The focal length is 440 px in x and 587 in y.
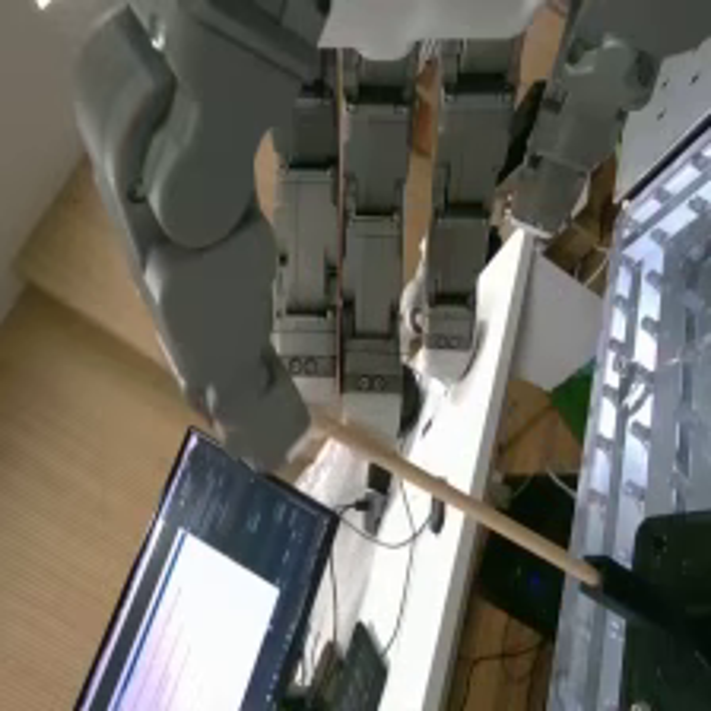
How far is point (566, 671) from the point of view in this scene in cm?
21.3

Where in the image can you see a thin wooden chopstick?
(474, 512)

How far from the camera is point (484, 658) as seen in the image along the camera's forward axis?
1.524m

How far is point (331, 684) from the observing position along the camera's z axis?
765 millimetres

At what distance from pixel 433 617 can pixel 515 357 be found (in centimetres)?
30.2

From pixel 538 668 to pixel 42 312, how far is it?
2760mm

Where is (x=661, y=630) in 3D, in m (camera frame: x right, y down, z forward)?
(0.104, 0.072, 0.149)

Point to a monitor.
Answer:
[207, 588]

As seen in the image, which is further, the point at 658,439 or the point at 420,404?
the point at 420,404

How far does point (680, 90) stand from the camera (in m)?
0.298

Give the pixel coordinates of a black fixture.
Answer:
[658, 579]

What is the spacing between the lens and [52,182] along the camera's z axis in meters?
2.415

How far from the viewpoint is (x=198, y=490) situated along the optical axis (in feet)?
2.717

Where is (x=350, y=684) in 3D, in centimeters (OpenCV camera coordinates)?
(-1.4, 37.4, 64.9)

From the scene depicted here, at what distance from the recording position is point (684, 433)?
20.0 cm

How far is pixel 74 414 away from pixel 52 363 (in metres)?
0.259

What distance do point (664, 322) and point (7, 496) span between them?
2.850 meters

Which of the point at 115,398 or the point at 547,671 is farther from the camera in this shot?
the point at 115,398

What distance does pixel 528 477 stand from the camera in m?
0.909

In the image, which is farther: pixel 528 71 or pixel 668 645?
pixel 528 71
